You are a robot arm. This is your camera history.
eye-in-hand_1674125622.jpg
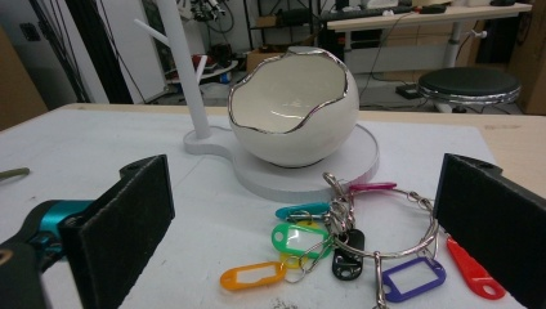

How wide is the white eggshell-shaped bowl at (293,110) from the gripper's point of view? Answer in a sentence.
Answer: It's about 0.122 m across.
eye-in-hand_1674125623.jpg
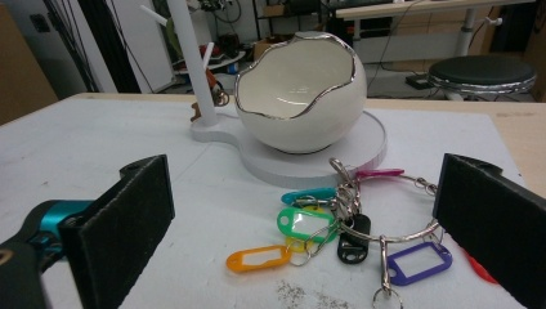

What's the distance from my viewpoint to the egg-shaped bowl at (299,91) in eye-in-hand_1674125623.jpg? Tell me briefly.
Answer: Roughly 0.332 m from the viewpoint.
